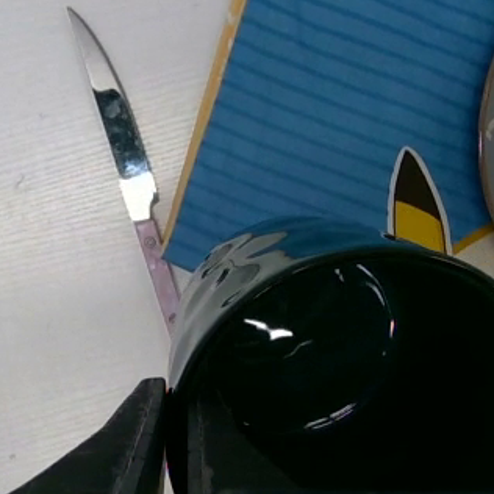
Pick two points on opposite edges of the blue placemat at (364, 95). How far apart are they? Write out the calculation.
Actual size: about 14.5 cm
Edges: (231, 52), (476, 133)
Size in pixels = sqrt((476 - 231)^2 + (133 - 52)^2) = 258 px
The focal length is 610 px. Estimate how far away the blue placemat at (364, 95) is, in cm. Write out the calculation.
Distance from the camera = focal length * actual size / size in pixels = 610 * 14.5 / 258 = 34.3 cm
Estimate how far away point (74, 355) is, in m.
0.36
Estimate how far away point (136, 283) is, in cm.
35.6
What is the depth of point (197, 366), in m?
0.13
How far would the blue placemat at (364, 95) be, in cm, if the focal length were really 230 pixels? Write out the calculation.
Distance from the camera = focal length * actual size / size in pixels = 230 * 14.5 / 258 = 12.9 cm
